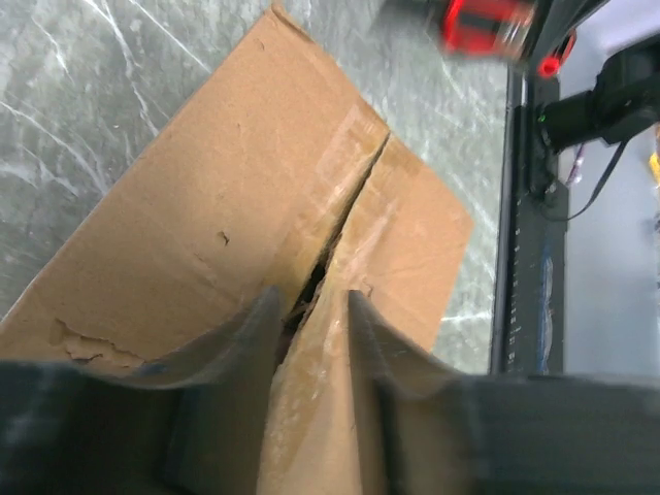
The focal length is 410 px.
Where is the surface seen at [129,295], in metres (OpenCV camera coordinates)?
(-0.062, 0.014, 0.125)

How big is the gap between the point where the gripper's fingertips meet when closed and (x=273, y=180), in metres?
0.049

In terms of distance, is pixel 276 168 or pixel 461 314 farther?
pixel 461 314

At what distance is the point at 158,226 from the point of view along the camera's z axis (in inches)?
5.23

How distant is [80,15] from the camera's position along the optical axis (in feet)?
0.729

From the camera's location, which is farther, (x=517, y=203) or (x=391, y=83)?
(x=517, y=203)

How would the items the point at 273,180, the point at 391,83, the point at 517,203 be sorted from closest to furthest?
the point at 273,180
the point at 391,83
the point at 517,203

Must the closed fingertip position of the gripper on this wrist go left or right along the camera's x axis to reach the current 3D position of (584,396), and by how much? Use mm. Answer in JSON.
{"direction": "right", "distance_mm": 27}

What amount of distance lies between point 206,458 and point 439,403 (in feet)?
0.156

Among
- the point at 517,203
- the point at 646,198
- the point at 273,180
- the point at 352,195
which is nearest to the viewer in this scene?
the point at 273,180

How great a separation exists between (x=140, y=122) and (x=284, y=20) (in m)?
0.111

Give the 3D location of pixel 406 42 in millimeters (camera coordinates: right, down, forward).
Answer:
(76, -202, 390)

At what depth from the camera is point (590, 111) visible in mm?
460

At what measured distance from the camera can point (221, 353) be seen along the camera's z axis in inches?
3.37

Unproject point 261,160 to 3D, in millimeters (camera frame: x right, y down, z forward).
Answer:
(-26, -35, 159)

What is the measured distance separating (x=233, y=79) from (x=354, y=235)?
81mm

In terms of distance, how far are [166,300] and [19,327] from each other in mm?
39

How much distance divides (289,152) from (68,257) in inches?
3.50

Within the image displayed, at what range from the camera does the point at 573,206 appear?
0.567 m

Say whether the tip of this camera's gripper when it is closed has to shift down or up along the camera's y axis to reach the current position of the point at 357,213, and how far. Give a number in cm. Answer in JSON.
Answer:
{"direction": "up", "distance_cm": 3.4}

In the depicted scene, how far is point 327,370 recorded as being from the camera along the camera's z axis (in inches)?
6.53

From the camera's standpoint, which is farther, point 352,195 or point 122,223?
point 352,195

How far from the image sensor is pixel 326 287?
0.560 ft

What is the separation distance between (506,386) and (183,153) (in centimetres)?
13.4

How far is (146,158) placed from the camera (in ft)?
0.439

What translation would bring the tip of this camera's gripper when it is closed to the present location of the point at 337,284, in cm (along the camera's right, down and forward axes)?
(1.0, -0.3, 2.5)

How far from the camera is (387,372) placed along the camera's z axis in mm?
74
